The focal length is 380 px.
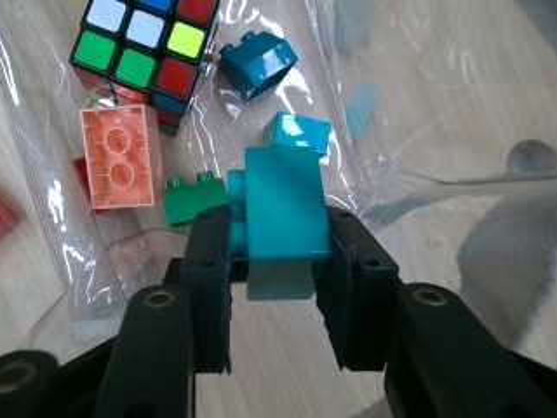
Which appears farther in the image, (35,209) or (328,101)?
(328,101)

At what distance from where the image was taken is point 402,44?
0.271m

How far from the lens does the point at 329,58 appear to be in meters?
0.255

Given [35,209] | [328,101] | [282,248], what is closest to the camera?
[282,248]

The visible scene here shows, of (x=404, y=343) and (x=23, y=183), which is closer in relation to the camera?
(x=404, y=343)

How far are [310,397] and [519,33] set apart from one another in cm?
30.2

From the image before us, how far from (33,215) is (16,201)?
0.012m

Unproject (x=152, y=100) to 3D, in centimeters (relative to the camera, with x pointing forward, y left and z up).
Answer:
(17.8, 6.1, 5.3)

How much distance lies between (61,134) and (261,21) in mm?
143

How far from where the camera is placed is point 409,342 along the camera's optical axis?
0.067m

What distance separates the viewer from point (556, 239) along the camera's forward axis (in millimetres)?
301

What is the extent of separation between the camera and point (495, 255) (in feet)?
0.933

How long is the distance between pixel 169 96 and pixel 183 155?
0.058 m

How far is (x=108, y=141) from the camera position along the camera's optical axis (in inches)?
6.84

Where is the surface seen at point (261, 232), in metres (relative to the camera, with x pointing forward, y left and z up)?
(0.092, 0.004, -0.006)

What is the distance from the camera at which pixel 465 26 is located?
287mm

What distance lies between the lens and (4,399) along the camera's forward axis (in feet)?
0.154

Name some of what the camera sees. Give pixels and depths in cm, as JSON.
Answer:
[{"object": "teal block", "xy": [279, 215], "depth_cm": 9.4}, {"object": "small green brick", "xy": [194, 201], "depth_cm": 18.2}, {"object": "orange brick", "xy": [120, 159], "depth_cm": 17.6}]
